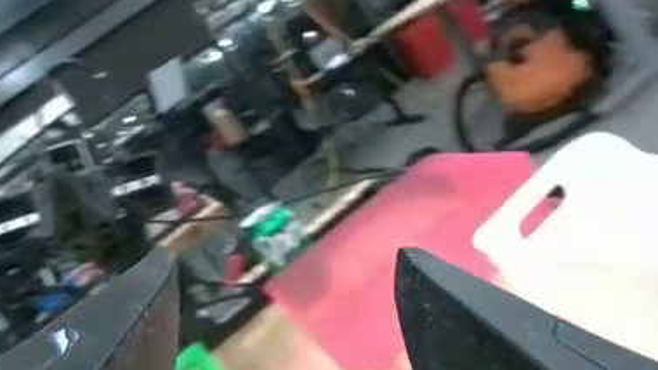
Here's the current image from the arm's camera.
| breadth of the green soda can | 61 millimeters |
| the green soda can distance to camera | 659 millimeters |
